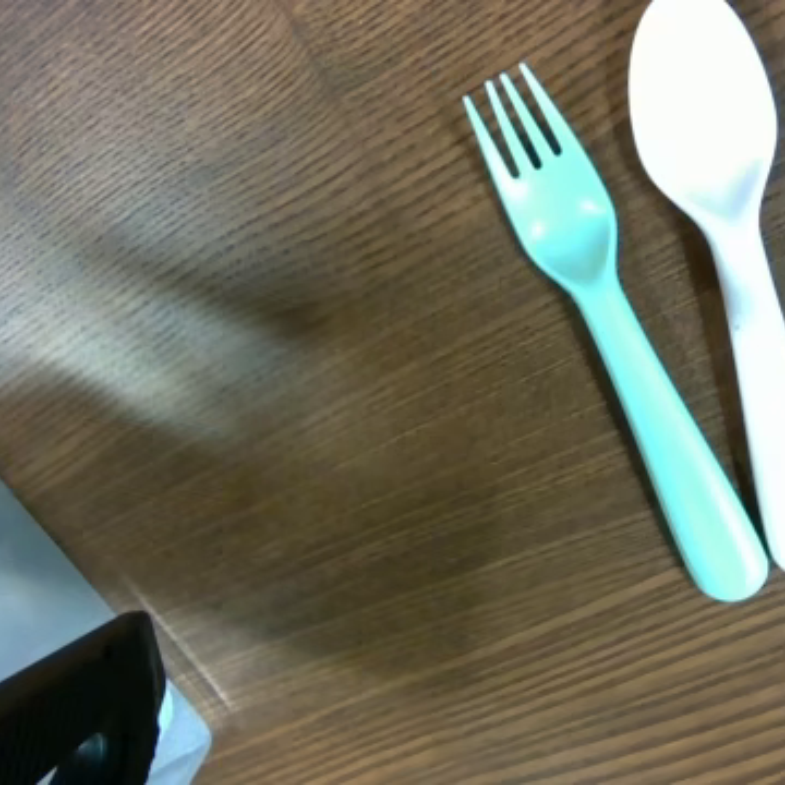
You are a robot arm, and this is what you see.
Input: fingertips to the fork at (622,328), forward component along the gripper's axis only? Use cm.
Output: 10.5 centimeters.
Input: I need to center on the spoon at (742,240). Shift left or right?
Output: Should be right.
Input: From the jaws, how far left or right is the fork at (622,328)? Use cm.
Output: I'd say 3.3 centimeters to the right.
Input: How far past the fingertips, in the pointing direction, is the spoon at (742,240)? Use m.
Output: 0.102 meters from the fingertips.
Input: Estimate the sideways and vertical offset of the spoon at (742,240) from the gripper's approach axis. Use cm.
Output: Move 6.0 centimeters to the right and 3.2 centimeters up.
